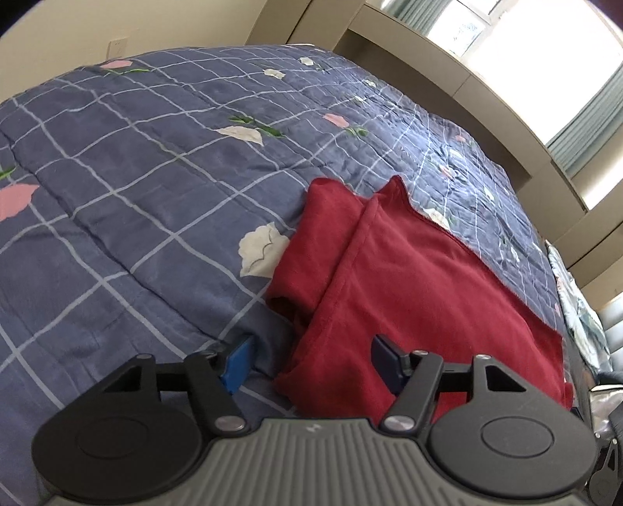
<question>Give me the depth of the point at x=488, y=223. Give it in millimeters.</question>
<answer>489 millimeters</answer>
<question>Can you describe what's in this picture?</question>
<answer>A folded red cloth lies on a bed in front of a black gripper, with a bright window and curtains in the background.</answer>
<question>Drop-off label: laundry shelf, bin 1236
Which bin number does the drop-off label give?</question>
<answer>Bin 1236</answer>
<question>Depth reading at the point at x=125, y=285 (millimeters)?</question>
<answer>141 millimeters</answer>
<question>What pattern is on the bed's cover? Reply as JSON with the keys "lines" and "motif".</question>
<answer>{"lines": "white grid", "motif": "flowers"}</answer>
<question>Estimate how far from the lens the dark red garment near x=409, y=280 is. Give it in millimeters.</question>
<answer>234 millimeters</answer>
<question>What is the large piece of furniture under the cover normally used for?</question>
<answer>Sleeping or resting</answer>
